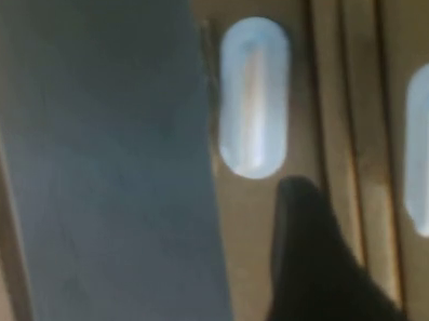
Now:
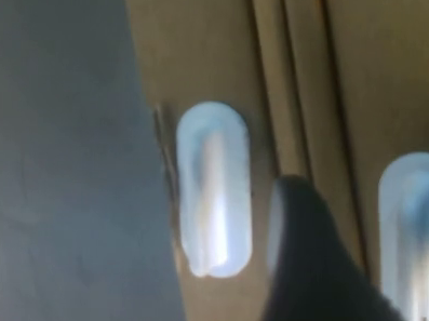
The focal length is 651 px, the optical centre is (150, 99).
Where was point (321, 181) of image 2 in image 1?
[347, 93]
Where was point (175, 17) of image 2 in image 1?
out of view
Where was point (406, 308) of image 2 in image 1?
[420, 203]
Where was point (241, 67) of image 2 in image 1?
out of view
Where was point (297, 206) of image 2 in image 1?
on the gripper
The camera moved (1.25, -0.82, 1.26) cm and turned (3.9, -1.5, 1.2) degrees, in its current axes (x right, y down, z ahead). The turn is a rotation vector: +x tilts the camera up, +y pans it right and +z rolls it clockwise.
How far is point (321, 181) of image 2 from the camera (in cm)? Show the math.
Match in image 1: (347, 93)
Lens distortion: small
Without the rotation = (347, 93) rotated by (-3.9, 1.5, -1.2) degrees = (366, 133)
Parallax in y = 133 - 181 = -48 px
Pixels from centre = 133 - 99 = 34 px
Depth = (focal length * move down - pixels from centre * move ahead) / parallax = (651 * (-0.82) - 34 * 1.26) / (-48) = (-533.82 - 42.84) / (-48) = -576.66 / (-48) = 12.0 cm
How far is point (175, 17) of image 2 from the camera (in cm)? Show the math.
Match in image 1: out of view, so can't triangulate
Depth ~ 12.8 cm
